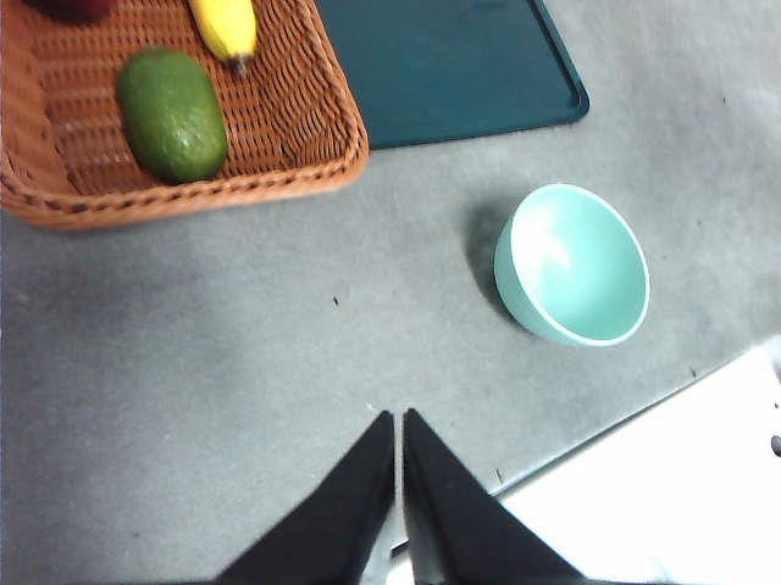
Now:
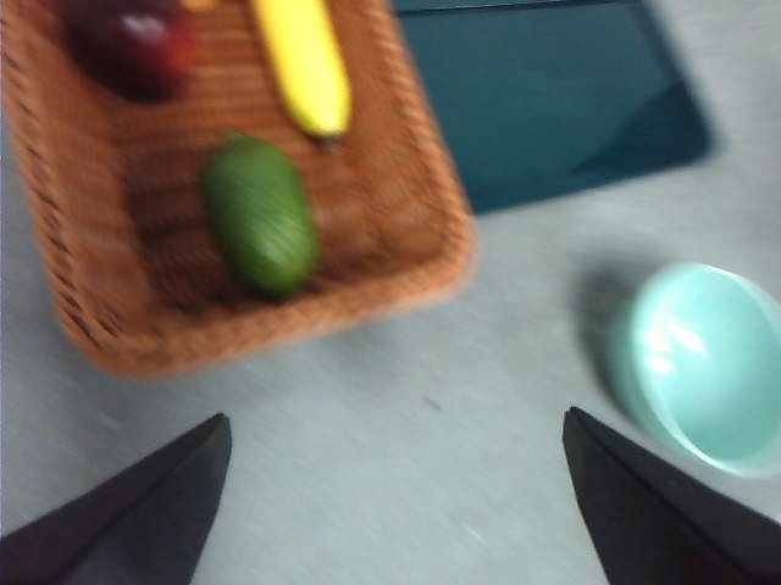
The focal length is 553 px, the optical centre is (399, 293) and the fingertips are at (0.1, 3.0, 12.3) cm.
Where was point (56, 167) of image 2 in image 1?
out of view
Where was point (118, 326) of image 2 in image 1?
[33, 183]
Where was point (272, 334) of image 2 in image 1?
[178, 201]
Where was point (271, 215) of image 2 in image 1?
[185, 106]
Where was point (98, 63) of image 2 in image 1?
out of view
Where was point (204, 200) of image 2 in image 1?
[121, 106]
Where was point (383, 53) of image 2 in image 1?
out of view
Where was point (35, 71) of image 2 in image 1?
out of view
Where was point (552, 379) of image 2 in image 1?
[445, 287]
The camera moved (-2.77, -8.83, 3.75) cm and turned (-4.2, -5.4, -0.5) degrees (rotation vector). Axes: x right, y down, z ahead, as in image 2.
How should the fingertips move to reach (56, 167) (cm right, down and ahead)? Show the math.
Same point in image 1: out of view, so can't triangulate
Estimated depth ≈ 24.2 cm
Right of the camera = (x - centre x) * depth / focal length = (56 - 399) * 24.2 / 553 = -15.0 cm
Down from the camera = (y - centre y) * depth / focal length = (167 - 293) * 24.2 / 553 = -5.5 cm
From the fingertips = (right, down, depth) - fingertips = (-15.0, -5.5, 24.2) - (0.1, 3.0, 12.3) = (-15.1, -8.5, 11.9) cm
If I closed now, would that point be between the fingertips? no
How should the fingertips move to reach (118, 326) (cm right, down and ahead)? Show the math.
Same point in image 1: (33, 183)
Lens distortion: small
With the camera's turn undone = (33, 183) rotated by (4.2, 5.4, 0.5) degrees = (99, 145)
Parallax in y = 145 - 326 = -181 px
Pixels from centre = 145 - 293 = -148 px
Depth = (focal length * move down - pixels from centre * move ahead) / parallax = (553 * (-8.83) - (-148) * 3.75) / (-181) = (-4882.99 - (-555)) / (-181) = -4327.99 / (-181) = 23.9 cm
Right of the camera = (x - centre x) * depth / focal length = (118 - 399) * 23.9 / 553 = -12.1 cm
Down from the camera = (y - centre y) * depth / focal length = (326 - 293) * 23.9 / 553 = 1.4 cm
From the fingertips = (right, down, depth) - fingertips = (-12.1, 1.4, 23.9) - (0.1, 3.0, 12.3) = (-12.2, -1.6, 11.6) cm
If I closed now, would that point be between the fingertips? no
